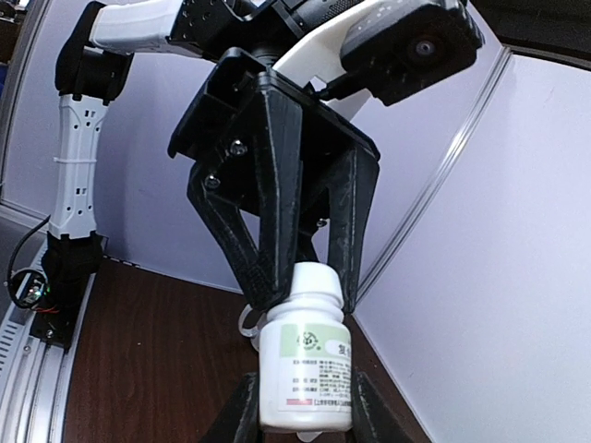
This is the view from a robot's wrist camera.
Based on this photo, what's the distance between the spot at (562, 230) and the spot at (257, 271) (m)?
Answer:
0.707
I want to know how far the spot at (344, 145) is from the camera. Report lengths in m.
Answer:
0.141
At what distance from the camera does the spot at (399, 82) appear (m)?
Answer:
0.116
